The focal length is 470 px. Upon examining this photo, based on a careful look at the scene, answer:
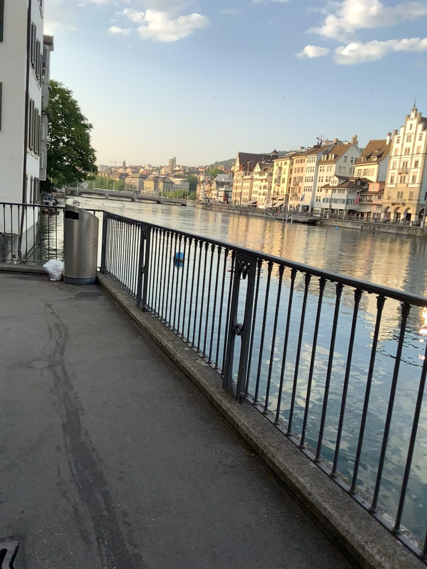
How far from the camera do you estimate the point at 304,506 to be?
226 centimetres

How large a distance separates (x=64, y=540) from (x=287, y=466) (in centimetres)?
108

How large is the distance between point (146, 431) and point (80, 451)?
0.43m

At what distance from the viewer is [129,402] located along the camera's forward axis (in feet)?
10.7

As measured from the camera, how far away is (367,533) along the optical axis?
1.94 m

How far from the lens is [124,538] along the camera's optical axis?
200cm

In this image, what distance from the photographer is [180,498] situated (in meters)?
2.29

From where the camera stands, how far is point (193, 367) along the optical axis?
12.0 ft

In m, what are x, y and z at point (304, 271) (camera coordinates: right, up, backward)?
(0.46, 0.06, -2.40)

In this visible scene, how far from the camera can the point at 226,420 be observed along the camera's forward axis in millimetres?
3029

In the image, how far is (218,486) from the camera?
239 cm

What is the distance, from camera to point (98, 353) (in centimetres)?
418

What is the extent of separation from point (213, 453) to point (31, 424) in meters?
1.12

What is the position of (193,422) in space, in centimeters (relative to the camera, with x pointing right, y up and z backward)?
(-14, -90, -306)

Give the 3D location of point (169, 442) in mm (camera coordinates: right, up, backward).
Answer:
(-267, -940, -2789)
